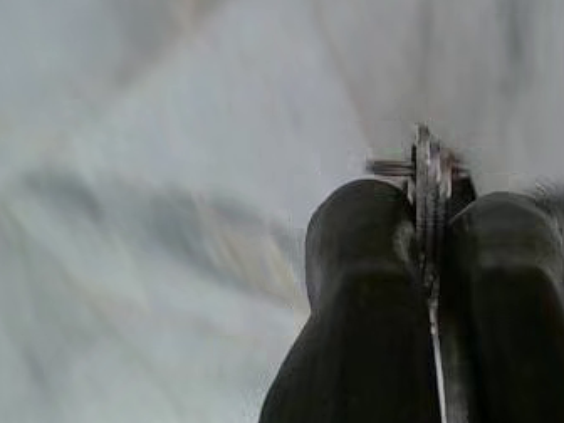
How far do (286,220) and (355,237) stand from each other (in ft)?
1.880

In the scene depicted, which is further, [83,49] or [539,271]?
[83,49]

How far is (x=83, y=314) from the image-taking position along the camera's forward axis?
27.68 inches

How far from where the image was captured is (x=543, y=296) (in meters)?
0.067

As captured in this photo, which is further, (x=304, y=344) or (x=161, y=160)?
(x=161, y=160)

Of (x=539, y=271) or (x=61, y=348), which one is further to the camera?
(x=61, y=348)

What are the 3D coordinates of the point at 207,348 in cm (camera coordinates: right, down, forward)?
(-7.1, 13.2, 68.2)

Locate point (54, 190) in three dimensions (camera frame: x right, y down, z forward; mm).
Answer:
(-217, -21, 697)

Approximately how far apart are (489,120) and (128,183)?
346 millimetres

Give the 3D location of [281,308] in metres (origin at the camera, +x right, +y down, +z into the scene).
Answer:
(-0.001, 0.092, 0.664)

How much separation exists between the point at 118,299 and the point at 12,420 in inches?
6.52

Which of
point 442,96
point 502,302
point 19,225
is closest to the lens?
point 502,302

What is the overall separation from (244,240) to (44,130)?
0.220 metres

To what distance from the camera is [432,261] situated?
0.283 ft

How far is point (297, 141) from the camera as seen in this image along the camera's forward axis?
2.120 feet

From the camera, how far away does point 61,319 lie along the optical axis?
708 millimetres

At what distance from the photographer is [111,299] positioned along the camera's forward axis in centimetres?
69.6

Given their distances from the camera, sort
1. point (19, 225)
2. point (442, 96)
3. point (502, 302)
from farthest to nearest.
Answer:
point (19, 225)
point (442, 96)
point (502, 302)

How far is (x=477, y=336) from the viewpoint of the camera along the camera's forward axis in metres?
0.066

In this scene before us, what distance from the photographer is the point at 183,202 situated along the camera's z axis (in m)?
0.674

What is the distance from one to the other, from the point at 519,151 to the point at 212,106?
0.289m

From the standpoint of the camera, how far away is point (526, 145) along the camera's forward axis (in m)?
0.606

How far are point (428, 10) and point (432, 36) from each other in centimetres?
2.3
